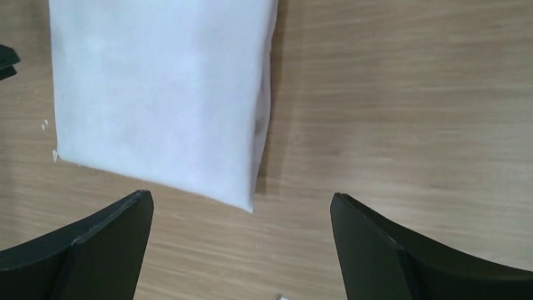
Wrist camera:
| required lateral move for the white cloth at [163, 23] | Left. |
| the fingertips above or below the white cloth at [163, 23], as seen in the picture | Below. |
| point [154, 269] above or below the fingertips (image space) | Below. |
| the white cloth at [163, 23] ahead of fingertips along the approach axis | 21.9 centimetres. |
